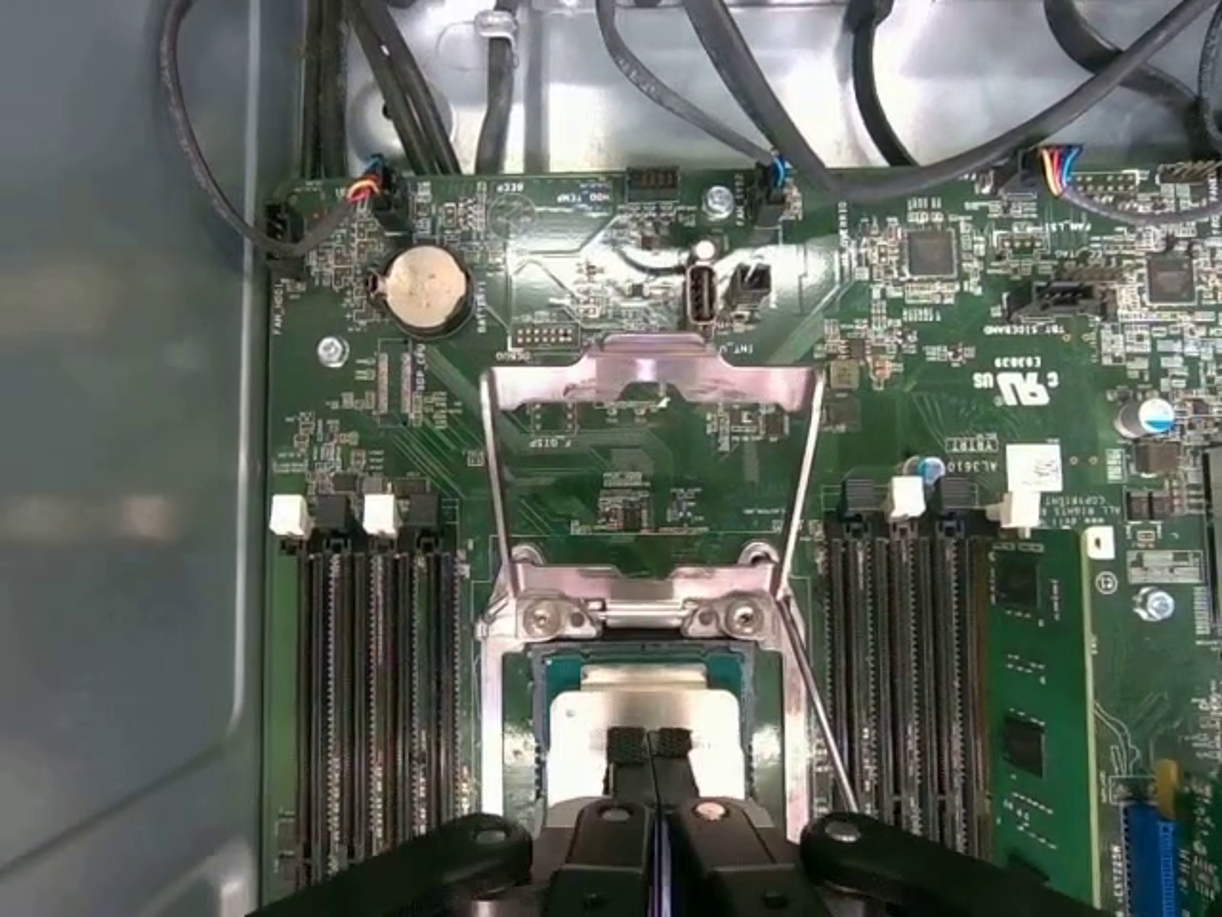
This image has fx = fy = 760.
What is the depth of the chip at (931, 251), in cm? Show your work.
Real span: about 1.2 cm
Endpoints: (931, 230), (931, 277)
Span in the image = 277 - 230 = 47 px
Depth = focal length * real span / span in the image = 760 * 1.2 / 47 = 19.4 cm
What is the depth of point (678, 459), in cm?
18.1
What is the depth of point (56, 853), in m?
0.117
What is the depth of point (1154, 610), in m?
0.175
